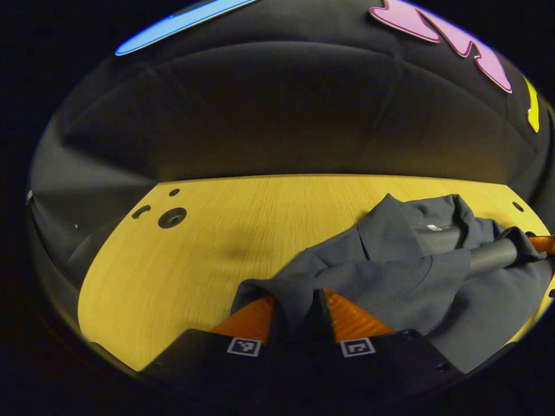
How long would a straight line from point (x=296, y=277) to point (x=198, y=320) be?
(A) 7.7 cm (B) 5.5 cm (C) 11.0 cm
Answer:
C
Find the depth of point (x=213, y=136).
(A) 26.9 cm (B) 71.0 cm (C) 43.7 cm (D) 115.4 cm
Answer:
A
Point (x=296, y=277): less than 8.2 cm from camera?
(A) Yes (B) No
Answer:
B
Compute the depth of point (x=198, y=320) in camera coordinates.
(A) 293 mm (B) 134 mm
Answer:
B
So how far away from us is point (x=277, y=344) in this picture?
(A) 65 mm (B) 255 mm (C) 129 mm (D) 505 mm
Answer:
A
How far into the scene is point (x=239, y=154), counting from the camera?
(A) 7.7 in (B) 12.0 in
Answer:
B
